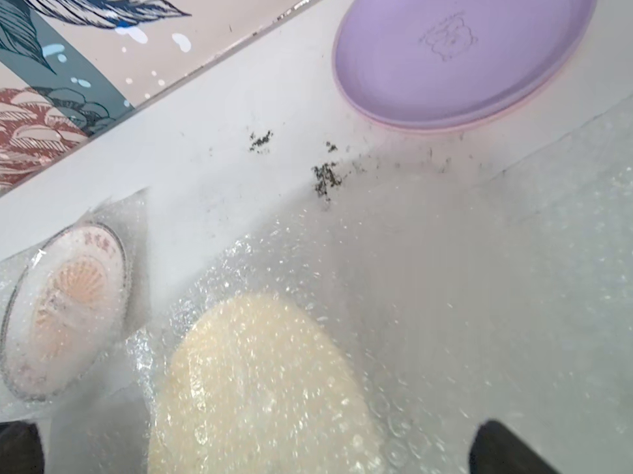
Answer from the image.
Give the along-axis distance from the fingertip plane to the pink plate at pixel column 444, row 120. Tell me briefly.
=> About 25.3 cm.
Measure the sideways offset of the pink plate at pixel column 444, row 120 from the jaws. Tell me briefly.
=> Looks like 13.8 cm right.
